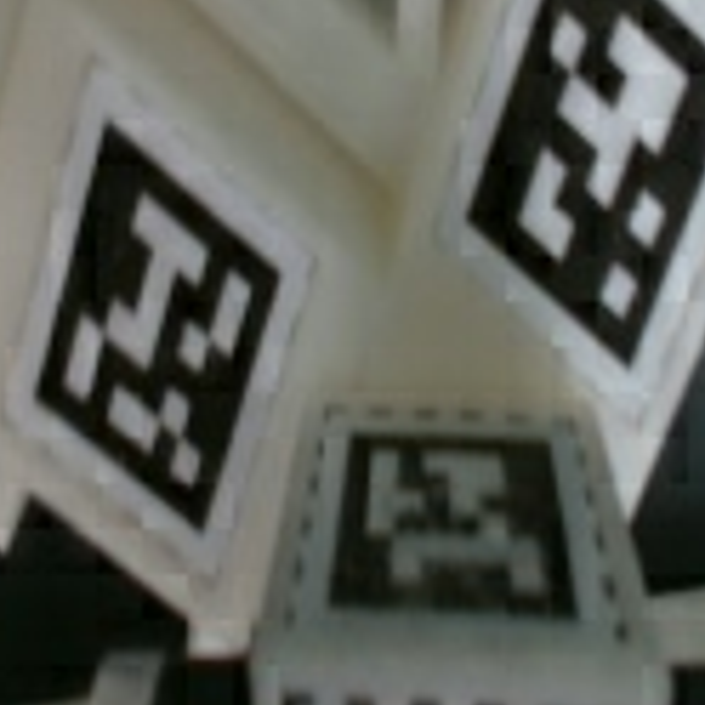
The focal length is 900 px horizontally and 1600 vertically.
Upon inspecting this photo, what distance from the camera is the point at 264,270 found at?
0.337 feet

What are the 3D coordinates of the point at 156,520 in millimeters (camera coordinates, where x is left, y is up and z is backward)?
(24, -11, -110)

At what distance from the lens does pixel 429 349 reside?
0.103m

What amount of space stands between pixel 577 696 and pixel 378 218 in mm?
47

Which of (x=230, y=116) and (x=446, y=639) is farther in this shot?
(x=230, y=116)

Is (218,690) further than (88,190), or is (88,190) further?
(88,190)

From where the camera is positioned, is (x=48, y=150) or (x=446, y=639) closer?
(x=446, y=639)

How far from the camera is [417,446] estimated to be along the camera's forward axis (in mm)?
83

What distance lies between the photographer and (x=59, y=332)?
10.5 centimetres

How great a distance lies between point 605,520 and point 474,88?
32 millimetres

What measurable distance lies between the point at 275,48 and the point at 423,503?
0.139ft

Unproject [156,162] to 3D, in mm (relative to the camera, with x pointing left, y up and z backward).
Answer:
(22, 12, -101)

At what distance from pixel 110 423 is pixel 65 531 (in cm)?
11.2

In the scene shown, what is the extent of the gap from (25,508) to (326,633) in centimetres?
16.1

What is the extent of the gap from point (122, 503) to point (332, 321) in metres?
0.029

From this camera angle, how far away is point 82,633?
21.6cm

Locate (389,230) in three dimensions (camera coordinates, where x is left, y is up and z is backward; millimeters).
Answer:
(-4, 8, -104)

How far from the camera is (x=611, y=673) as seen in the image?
6.5 centimetres

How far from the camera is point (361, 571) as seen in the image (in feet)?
0.237

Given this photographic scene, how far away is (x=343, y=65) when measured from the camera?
10.6cm

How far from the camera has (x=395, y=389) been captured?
104 millimetres
